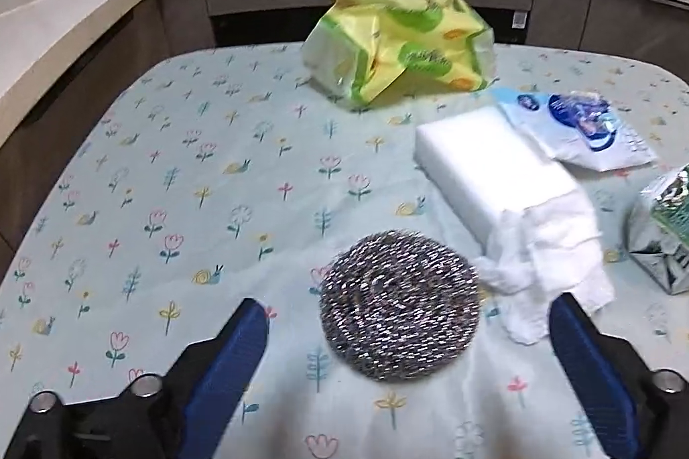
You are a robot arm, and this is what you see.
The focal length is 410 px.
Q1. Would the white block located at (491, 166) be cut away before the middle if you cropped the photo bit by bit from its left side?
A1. No

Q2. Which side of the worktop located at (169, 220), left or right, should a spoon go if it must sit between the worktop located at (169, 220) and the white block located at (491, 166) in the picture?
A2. Right

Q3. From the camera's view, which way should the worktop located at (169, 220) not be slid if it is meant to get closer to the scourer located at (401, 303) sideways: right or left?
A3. Left

